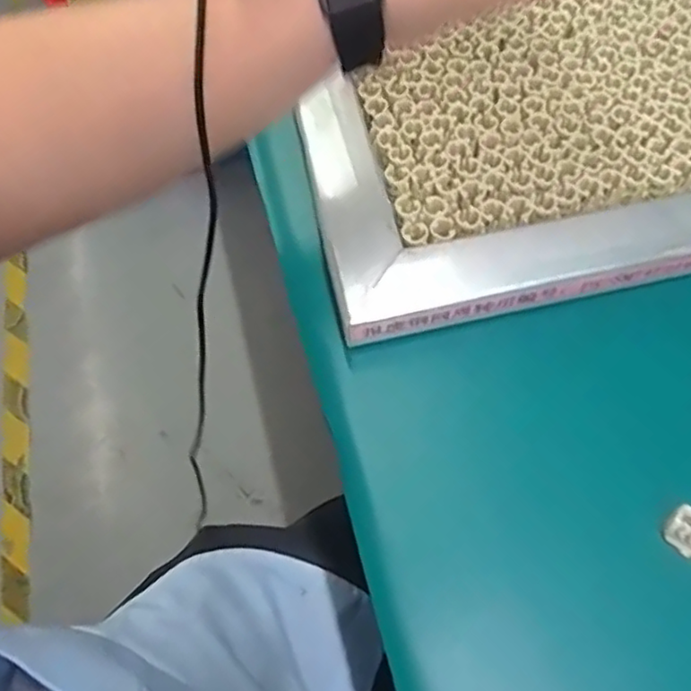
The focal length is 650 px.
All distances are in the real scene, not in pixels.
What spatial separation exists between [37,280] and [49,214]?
121.6cm

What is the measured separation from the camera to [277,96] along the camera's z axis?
11.74 inches

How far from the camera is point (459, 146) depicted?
371mm

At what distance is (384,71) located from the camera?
1.311 ft

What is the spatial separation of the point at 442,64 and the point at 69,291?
116.9cm

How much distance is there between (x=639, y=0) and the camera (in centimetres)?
41.8

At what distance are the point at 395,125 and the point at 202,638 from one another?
36.1 centimetres

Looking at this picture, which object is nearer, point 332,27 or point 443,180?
point 332,27

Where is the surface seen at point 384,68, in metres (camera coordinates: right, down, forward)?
(0.026, -0.177, 0.399)

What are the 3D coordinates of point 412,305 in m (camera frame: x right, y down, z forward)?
(0.035, -0.022, 0.326)

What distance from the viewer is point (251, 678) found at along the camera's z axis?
45.2cm

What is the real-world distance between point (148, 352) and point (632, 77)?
1.07 metres

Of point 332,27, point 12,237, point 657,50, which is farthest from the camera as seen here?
point 657,50

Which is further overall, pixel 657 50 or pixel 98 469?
pixel 98 469

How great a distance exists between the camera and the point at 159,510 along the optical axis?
1102 millimetres

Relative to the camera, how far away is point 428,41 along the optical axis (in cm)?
40.9

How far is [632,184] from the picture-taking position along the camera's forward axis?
35.4 centimetres

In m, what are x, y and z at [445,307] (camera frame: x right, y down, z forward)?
(0.052, -0.021, 0.327)

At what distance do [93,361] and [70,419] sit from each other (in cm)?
12.3

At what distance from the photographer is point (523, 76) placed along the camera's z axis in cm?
39.3

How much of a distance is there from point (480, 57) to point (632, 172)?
0.407 ft

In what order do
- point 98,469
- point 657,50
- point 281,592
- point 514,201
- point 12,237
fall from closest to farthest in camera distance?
point 12,237 → point 514,201 → point 657,50 → point 281,592 → point 98,469

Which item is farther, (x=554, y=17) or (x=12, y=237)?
(x=554, y=17)
